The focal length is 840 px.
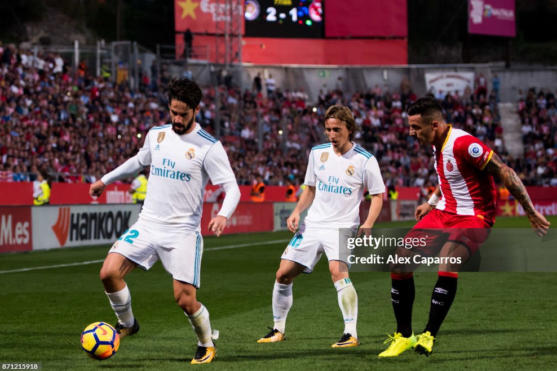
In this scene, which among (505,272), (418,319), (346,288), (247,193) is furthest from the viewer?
(247,193)

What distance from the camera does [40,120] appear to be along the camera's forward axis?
28.6 meters

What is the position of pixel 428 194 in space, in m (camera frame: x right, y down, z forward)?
(7.01, 0.42, 38.97)

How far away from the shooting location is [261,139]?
137ft

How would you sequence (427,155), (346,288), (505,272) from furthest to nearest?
(427,155) → (505,272) → (346,288)

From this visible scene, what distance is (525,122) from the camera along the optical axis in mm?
49964

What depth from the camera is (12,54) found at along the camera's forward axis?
30.1 m

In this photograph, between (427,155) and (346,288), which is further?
(427,155)

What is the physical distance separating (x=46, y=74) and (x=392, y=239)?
86.8ft

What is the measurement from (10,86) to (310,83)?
92.0 feet

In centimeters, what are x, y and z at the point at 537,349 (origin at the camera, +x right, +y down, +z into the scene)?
(227, 144, 732)

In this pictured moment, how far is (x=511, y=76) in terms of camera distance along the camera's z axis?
5481cm

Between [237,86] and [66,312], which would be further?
[237,86]

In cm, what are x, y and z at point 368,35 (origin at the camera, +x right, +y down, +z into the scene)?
(592, -992, 5507)

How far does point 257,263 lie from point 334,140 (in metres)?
9.67

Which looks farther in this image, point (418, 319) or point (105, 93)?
point (105, 93)

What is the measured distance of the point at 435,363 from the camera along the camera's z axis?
263 inches

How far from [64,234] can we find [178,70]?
27.9 metres

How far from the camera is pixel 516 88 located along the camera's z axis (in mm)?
54775

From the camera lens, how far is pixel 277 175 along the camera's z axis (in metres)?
39.1

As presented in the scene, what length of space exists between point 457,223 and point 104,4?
55.1m

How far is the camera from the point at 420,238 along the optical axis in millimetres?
6955

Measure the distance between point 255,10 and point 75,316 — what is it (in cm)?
4470
